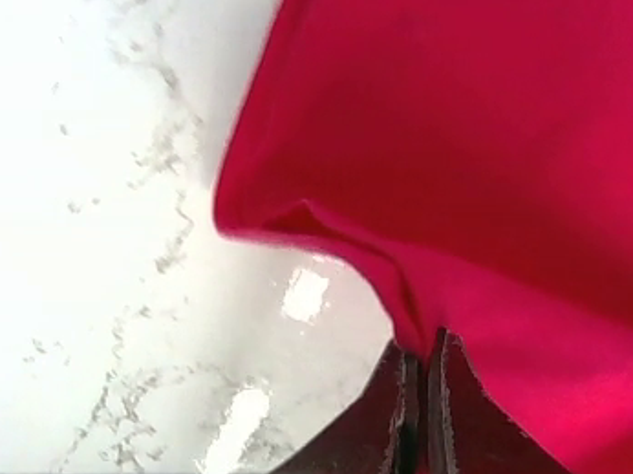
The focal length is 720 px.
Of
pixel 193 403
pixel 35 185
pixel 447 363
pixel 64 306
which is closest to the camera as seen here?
pixel 447 363

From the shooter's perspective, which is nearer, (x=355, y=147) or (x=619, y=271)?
(x=355, y=147)

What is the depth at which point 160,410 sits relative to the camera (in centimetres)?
26.8

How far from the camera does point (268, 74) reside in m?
0.210

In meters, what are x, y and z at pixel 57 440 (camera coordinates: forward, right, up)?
(0.269, -0.091, -0.072)

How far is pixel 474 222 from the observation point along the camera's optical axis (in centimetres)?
24.0

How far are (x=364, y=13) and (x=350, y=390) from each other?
0.139 meters

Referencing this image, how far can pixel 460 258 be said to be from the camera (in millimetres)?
245

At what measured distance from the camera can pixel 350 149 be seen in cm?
22.4

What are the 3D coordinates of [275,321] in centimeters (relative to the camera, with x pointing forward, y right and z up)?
(25.4, -1.4, -2.9)

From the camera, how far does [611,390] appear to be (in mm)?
283

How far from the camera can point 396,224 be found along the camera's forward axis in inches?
9.32

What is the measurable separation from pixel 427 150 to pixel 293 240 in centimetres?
5.2

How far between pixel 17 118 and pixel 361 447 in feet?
0.536

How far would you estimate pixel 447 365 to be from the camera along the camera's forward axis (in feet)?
0.382

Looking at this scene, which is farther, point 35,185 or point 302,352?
point 302,352

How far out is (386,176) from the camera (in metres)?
0.230

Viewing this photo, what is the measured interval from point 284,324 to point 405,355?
135 millimetres

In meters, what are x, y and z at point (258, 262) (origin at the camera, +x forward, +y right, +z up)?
(0.242, -0.018, -0.009)

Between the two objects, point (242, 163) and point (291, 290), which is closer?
point (242, 163)

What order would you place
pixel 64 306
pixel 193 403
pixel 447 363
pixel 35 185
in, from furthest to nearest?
1. pixel 193 403
2. pixel 64 306
3. pixel 35 185
4. pixel 447 363

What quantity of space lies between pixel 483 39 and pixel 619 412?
0.172 metres

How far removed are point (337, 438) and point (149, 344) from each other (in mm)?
175
